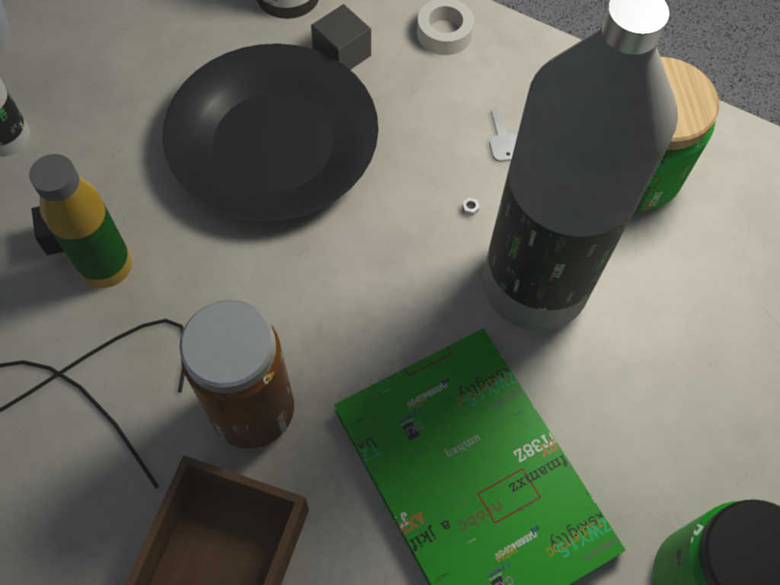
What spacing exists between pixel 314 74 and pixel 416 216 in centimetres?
16.5

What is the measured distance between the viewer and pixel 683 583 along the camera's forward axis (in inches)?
22.35

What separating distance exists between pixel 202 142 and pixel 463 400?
0.321m

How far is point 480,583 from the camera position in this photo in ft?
2.012

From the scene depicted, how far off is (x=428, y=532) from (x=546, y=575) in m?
0.086

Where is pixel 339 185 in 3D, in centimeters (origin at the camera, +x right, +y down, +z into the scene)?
(-4.2, -8.9, 74.5)

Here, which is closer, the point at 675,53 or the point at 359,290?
the point at 359,290

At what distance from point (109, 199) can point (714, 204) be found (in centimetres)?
51.6

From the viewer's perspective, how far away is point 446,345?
0.705m

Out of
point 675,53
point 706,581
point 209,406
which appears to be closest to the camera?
point 706,581

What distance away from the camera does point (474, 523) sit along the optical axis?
631 millimetres

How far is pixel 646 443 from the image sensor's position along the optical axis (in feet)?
2.210

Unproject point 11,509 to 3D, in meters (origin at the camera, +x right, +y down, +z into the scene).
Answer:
(-0.273, 0.156, 0.644)

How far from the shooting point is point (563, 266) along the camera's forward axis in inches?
24.05

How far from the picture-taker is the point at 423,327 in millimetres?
711

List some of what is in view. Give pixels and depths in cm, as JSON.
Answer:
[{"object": "bottle", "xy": [580, 167], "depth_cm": 50.5}, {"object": "book", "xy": [475, 473], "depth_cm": 64.6}]

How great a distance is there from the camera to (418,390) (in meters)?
0.672

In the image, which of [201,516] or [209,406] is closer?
[209,406]
